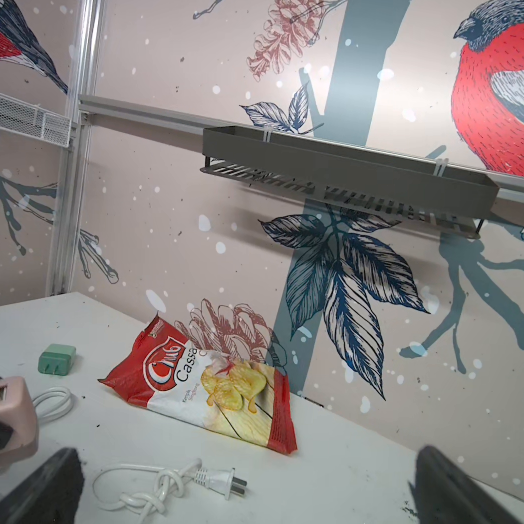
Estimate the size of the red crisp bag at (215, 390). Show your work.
True span ~ 26.6 cm
Opposite edges: (130, 353), (293, 425)
Span in pixels = sqrt((293 - 130)**2 + (425 - 353)**2) = 178 px
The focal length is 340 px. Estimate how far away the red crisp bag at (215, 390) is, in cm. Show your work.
Distance = focal length * true span / span in pixels = 340 * 26.6 / 178 = 50.8 cm
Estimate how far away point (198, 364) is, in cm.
53.5
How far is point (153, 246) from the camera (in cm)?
76.0
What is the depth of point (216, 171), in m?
0.557
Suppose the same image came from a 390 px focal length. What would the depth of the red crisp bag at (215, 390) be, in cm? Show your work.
Distance = focal length * true span / span in pixels = 390 * 26.6 / 178 = 58.3 cm
